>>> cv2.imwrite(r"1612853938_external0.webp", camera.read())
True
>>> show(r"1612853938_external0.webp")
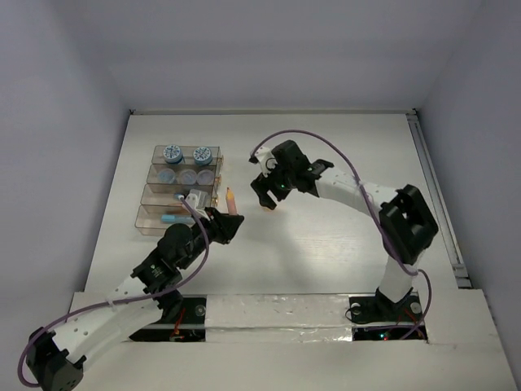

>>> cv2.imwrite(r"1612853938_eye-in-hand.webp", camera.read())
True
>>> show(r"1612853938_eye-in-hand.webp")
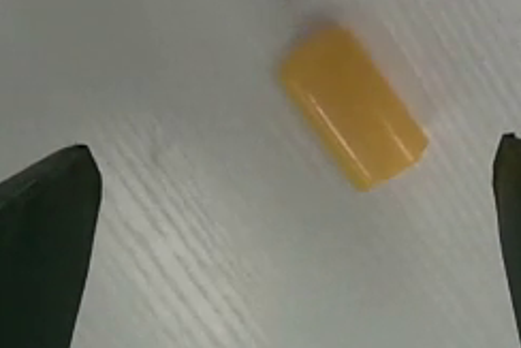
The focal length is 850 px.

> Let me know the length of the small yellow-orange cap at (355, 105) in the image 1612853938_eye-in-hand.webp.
0.044 meters
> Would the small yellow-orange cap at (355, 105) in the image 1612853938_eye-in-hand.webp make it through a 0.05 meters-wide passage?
Yes
